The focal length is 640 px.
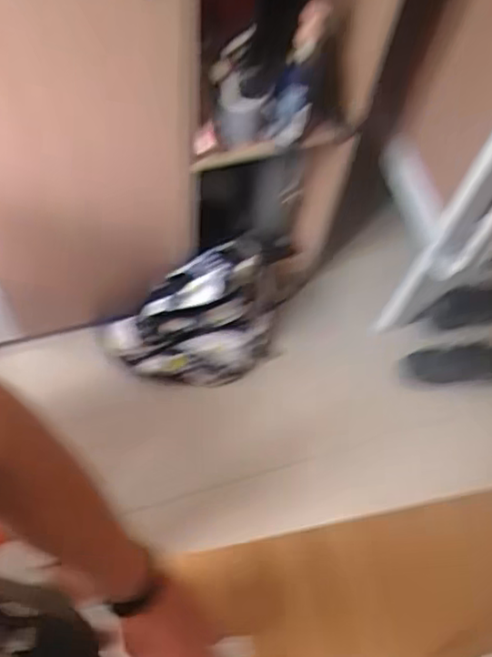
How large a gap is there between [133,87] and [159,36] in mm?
115

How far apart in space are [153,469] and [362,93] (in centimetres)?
102.2

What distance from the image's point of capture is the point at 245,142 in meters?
1.270

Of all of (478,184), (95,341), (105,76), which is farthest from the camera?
(95,341)

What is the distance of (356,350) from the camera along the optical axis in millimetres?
1796

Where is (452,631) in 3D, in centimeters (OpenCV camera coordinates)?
(23.5, 34.7, 72.5)

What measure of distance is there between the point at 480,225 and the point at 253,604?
0.910 meters

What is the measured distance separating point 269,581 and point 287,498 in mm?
887

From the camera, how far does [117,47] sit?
104.2 centimetres

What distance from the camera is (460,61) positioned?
1464 millimetres

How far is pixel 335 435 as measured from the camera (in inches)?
67.24

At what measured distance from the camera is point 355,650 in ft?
2.387

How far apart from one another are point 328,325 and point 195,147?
75.4cm

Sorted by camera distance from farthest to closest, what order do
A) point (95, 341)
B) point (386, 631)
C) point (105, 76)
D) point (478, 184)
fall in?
point (95, 341) > point (478, 184) > point (105, 76) > point (386, 631)

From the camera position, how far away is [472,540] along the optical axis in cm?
73.7

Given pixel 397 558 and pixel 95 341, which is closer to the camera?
pixel 397 558

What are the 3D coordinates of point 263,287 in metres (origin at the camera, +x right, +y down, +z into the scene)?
(0.041, -0.102, 1.679)

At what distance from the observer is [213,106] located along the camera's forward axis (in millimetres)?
1261

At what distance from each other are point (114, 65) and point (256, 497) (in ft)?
3.282

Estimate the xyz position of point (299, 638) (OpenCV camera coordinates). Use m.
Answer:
(0.062, 0.362, 0.727)

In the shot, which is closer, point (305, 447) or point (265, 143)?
point (265, 143)

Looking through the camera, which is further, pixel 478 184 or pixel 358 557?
pixel 478 184

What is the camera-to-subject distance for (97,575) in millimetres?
527
